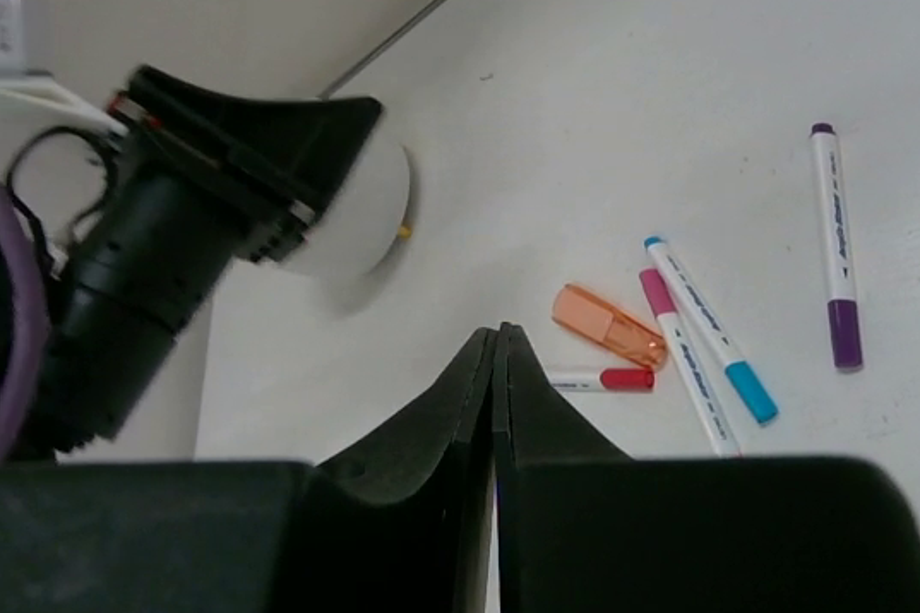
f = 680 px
How much do the fingers need to go left or right to get in line with the pink-capped marker at pixel (704, 401)?
Answer: 10.0 centimeters right.
How far would my fingertips travel in a straight line to get to the purple-ended marker at pixel (823, 137)?
Answer: 26.2 centimeters.
How far are you from the blue-capped marker at pixel (689, 300)? Measure from the fingertips.
Answer: 24.5 centimeters.
how far do I still have to push forward to be even with the pink-capped marker at pixel (704, 401)
Answer: 8.6 centimeters.
